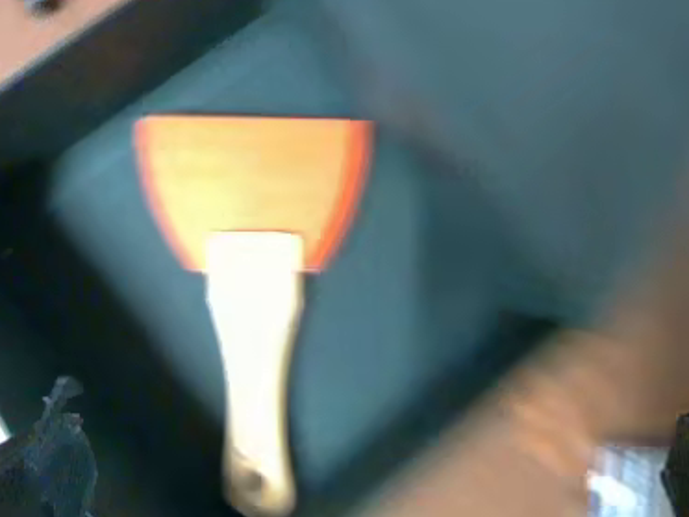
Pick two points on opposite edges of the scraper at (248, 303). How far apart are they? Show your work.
Physical size ≈ 18.5 cm
Edge pixels: (243, 511), (253, 117)
Apparent size = sqrt((253 - 243)^2 + (511 - 117)^2) = 394 px
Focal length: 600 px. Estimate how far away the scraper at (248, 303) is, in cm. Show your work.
Distance = focal length * physical size / apparent size = 600 * 18.5 / 394 = 28.2 cm
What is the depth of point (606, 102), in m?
0.32
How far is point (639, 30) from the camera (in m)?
0.33
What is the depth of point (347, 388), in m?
0.29
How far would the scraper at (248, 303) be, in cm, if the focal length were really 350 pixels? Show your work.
Distance = focal length * physical size / apparent size = 350 * 18.5 / 394 = 16.4 cm
